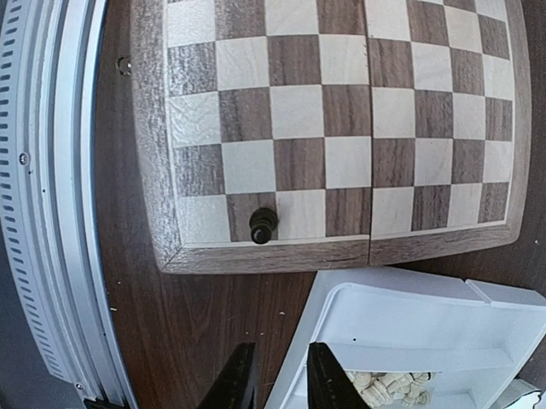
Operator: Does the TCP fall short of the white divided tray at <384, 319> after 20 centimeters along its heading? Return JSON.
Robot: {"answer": false}
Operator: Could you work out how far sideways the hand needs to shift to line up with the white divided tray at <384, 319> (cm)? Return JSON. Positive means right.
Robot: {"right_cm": 8.9}
